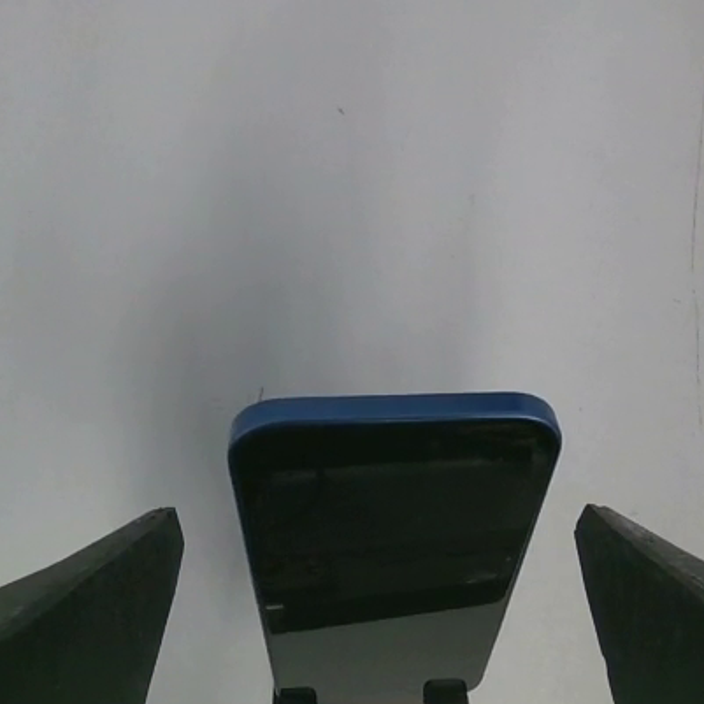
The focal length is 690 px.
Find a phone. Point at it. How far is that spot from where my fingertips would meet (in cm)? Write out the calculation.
Where the fingertips would meet: pixel (376, 508), depth ≈ 14.9 cm
Phone: pixel (388, 508), depth ≈ 16.3 cm
Forward = object depth − fingertip depth = 16.3 − 14.9 = 1.4 cm
Right of the fingertips ≈ 0.3 cm
Down from the fingertips ≈ 0.2 cm
Distance = √(forward² + right² + down²) = √(1.4² + 0.3² + 0.2²) = 1.4 cm
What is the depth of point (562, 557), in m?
0.322
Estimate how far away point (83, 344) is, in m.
0.307
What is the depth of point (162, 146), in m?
0.314
